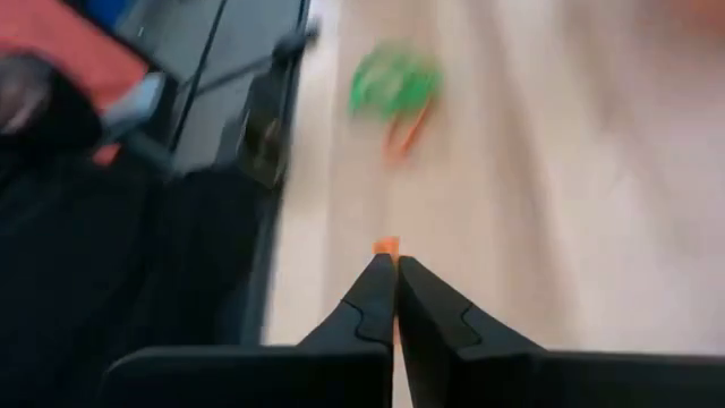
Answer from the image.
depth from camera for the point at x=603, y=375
3.5 centimetres

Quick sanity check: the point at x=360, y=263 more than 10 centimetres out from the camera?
yes

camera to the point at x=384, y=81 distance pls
29.5 centimetres

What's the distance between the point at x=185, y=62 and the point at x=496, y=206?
273.6 centimetres

